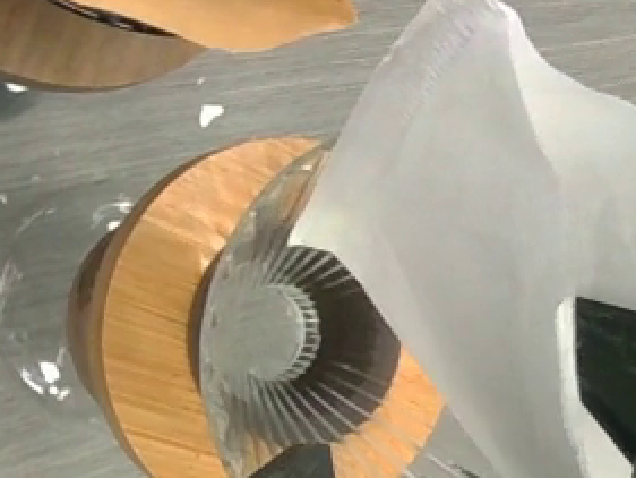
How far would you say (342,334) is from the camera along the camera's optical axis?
270mm

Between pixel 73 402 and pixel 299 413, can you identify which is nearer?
pixel 299 413

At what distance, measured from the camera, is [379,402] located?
262 millimetres

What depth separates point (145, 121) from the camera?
0.389 meters

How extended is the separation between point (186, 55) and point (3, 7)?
40 mm

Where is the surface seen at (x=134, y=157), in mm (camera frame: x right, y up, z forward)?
(-65, 29, 386)

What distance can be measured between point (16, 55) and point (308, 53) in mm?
208

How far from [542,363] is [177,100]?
0.275 m

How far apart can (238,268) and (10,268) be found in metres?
0.146

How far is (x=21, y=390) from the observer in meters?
0.365

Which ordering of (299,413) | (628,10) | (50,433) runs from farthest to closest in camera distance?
1. (628,10)
2. (50,433)
3. (299,413)

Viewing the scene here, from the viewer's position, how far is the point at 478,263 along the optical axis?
143 mm

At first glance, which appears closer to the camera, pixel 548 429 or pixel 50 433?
pixel 548 429

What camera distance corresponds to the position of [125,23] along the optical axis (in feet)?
0.588

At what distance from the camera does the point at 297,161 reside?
252mm

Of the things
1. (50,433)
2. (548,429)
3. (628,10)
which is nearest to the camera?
(548,429)

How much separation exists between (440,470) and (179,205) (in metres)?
0.099

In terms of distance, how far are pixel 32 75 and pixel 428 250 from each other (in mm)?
116

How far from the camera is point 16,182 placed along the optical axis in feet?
1.202

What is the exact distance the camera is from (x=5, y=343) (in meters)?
0.363

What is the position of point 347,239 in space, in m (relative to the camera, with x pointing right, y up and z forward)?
(0.005, 0.000, 0.159)

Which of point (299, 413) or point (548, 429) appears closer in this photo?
point (548, 429)

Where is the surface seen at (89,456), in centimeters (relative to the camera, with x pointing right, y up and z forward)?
(-8.3, -8.1, 37.5)
